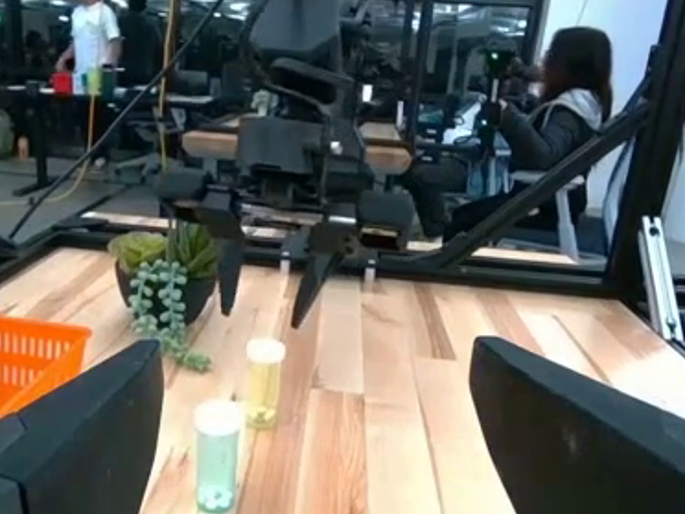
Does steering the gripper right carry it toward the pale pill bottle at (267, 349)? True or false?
False

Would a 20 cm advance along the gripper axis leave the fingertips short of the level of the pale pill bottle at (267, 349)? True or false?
True

